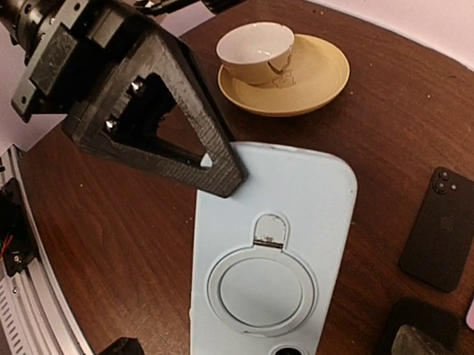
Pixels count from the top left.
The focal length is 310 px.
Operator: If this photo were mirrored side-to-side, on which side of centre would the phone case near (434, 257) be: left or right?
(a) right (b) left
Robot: (b) left
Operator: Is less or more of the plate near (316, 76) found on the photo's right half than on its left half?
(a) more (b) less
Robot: (a) more
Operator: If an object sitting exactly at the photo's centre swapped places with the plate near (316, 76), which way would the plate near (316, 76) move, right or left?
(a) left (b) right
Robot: (a) left
